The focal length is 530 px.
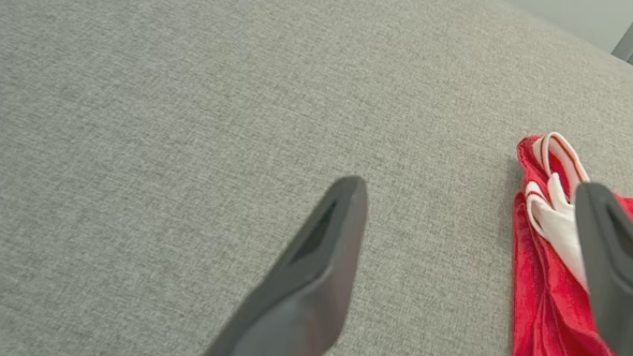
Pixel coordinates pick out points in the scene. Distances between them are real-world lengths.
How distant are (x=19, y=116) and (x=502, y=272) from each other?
0.195 m

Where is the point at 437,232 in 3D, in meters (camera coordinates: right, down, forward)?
(0.052, 0.024, 0.224)

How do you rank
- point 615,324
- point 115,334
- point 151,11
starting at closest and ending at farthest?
point 615,324
point 115,334
point 151,11

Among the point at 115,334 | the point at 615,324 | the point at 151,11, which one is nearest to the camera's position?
the point at 615,324

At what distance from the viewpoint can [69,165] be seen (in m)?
0.212

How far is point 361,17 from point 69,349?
23.1 cm

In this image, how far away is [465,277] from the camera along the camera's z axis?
0.211 m

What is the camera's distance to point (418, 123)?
268 mm

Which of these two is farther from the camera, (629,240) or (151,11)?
(151,11)

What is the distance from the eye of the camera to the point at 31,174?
207 millimetres

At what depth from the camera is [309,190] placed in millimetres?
225

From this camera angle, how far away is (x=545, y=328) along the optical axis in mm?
196

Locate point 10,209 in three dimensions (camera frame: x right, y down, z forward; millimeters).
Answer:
(-96, 10, 198)

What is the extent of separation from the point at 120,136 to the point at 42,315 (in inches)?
2.85

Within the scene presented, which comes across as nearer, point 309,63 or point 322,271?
point 322,271

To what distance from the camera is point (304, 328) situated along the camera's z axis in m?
0.080

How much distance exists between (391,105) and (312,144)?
0.178 feet

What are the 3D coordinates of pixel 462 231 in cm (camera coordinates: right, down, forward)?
(6.4, 2.4, 22.7)

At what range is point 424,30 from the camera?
0.334 meters

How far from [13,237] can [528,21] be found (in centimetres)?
37.9

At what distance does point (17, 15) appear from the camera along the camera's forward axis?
0.257m

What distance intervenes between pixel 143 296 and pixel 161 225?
2.7cm

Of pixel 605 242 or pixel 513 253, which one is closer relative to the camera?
pixel 605 242
